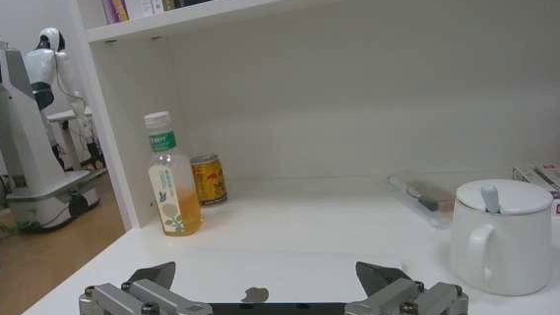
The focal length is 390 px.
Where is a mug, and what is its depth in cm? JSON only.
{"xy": [501, 235], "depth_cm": 36.8}
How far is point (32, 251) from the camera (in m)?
2.532
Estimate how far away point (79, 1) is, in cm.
58.8
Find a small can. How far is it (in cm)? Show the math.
Location: (208, 180)
Opposite edges: (204, 155), (214, 203)
Size in pixels = sqrt((214 - 204)^2 + (203 - 155)^2) = 49 px
True size: about 9.2 cm
Depth = focal length * true size / size in pixels = 390 * 9.2 / 49 = 73.2 cm
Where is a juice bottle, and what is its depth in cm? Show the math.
Location: (171, 190)
Opposite edges: (156, 112), (184, 234)
Size in pixels = sqrt((184 - 156)^2 + (234 - 112)^2) = 125 px
True size: about 20.3 cm
Depth = focal length * true size / size in pixels = 390 * 20.3 / 125 = 63.3 cm
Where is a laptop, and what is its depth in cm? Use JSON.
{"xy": [255, 294], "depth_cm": 43.8}
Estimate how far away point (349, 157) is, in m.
0.763
